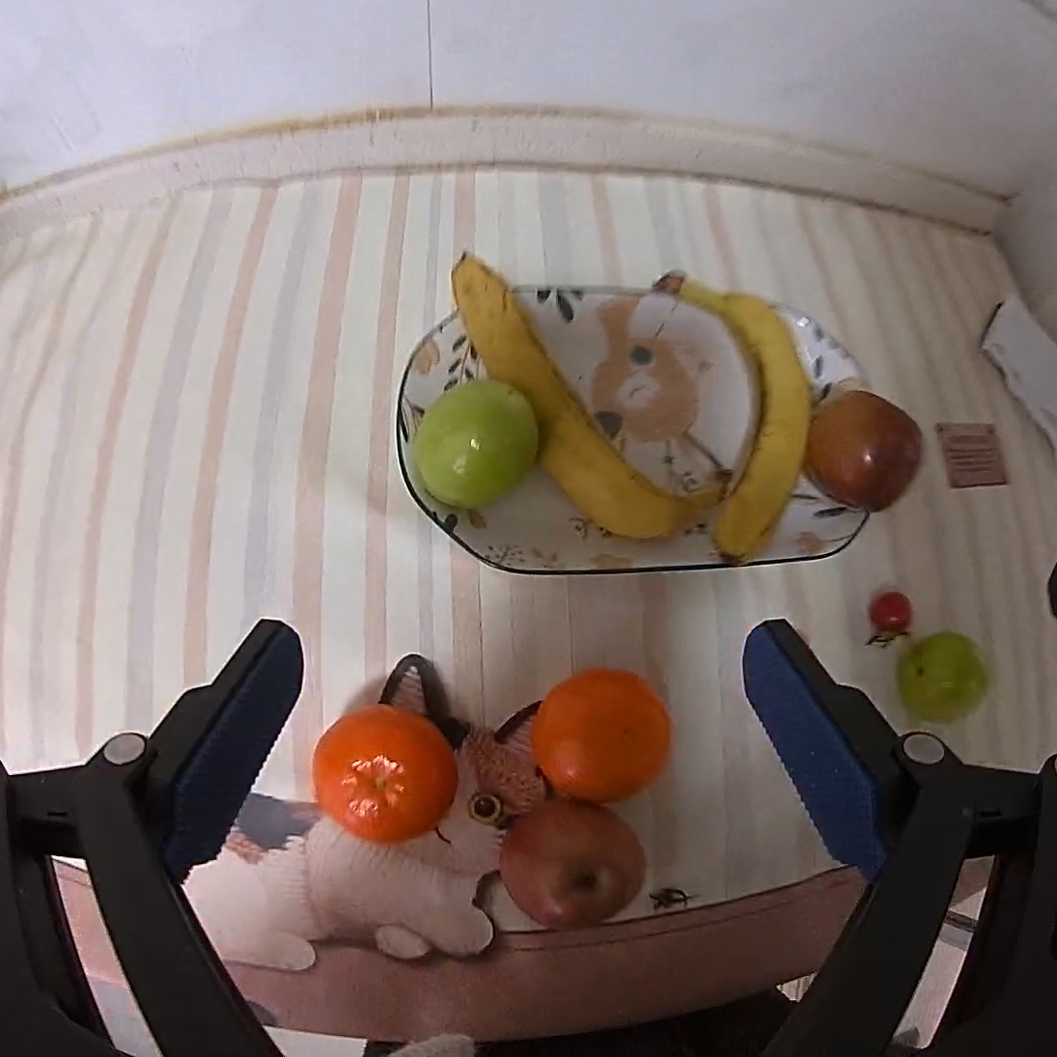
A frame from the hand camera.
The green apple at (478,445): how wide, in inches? 2.5
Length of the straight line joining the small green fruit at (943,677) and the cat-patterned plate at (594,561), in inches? 8.3
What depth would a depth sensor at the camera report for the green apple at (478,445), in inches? 9.9
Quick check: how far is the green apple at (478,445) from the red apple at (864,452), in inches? 7.2
